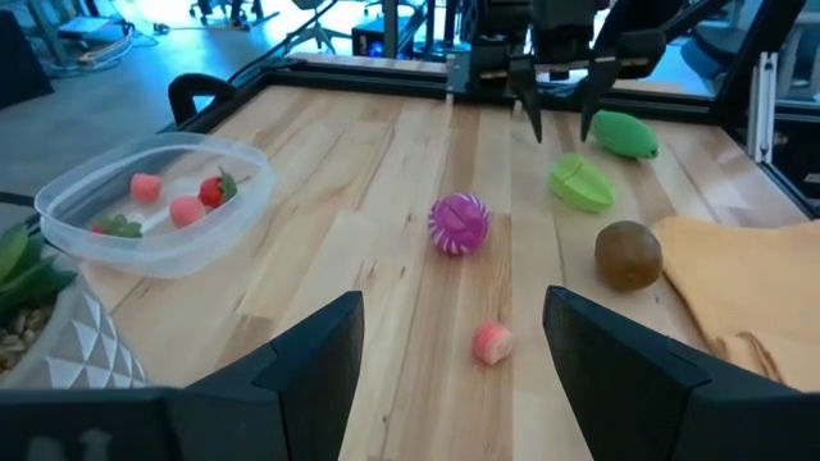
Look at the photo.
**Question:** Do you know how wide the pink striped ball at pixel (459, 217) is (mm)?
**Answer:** 53 millimeters

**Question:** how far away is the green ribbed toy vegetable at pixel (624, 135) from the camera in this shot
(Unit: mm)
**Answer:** 523 millimeters

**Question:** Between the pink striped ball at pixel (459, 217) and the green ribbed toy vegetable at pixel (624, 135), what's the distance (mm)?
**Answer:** 302 millimeters

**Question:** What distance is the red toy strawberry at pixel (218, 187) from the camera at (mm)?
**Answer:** 399 millimeters

